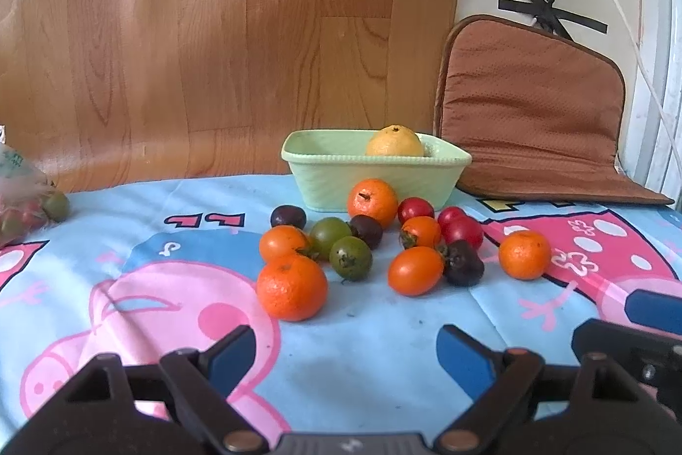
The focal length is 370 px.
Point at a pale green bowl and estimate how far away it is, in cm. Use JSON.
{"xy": [326, 162], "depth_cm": 28.6}
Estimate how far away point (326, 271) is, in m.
0.24
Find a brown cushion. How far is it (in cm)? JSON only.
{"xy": [534, 104], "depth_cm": 46.2}
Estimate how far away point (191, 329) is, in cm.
18.4
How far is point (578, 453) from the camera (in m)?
0.05
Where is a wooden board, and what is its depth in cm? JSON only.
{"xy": [138, 44], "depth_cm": 35.7}
